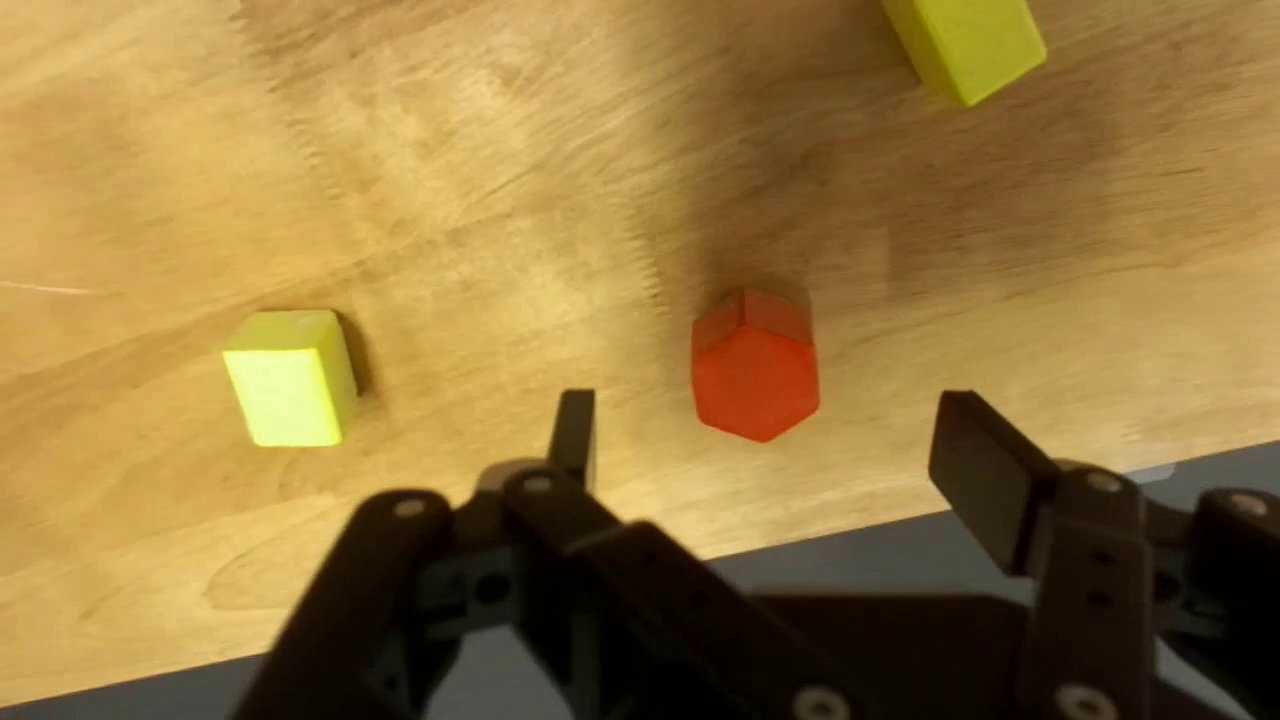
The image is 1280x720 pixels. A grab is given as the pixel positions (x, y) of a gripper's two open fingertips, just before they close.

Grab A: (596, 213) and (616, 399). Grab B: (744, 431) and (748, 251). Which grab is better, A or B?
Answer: B

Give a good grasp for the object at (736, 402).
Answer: [[657, 359], [846, 335]]

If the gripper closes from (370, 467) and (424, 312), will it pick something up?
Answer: No

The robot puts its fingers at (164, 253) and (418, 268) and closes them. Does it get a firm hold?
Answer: No

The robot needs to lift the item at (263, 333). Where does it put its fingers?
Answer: [[174, 317], [441, 399]]

